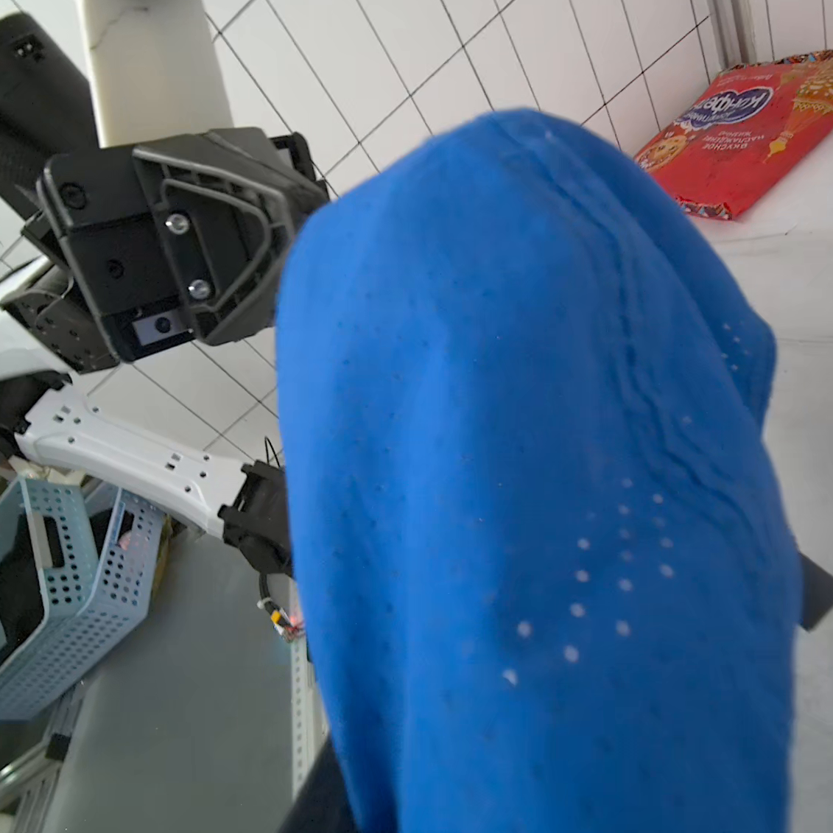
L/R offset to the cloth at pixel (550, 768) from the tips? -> 1.2 centimeters to the right or so.
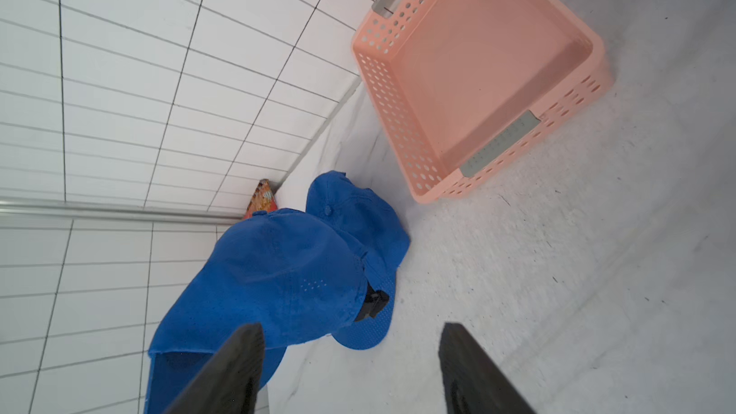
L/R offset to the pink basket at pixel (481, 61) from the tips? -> 16.9 centimeters to the right or so.
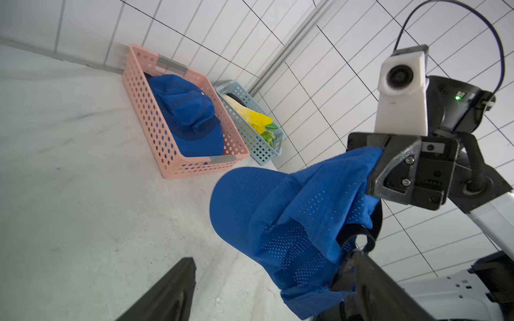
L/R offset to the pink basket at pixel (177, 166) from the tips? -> 16.8 centimeters to the left or so.
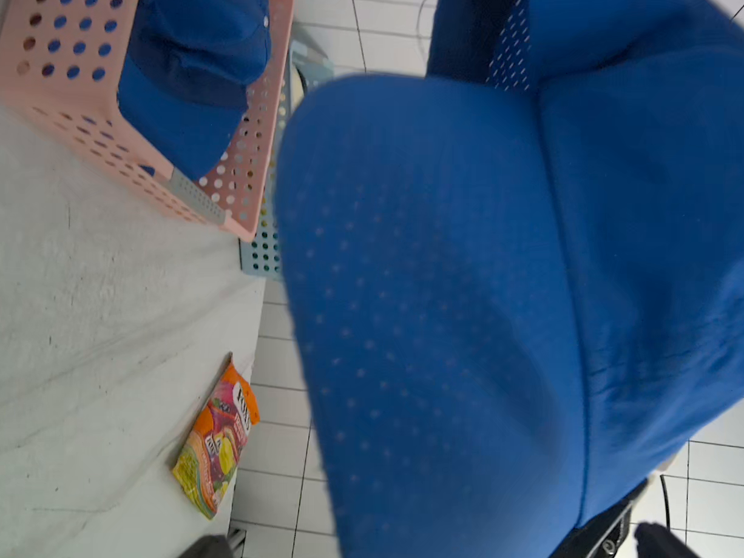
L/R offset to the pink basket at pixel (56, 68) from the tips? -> 20.7 centimeters to the left or so.
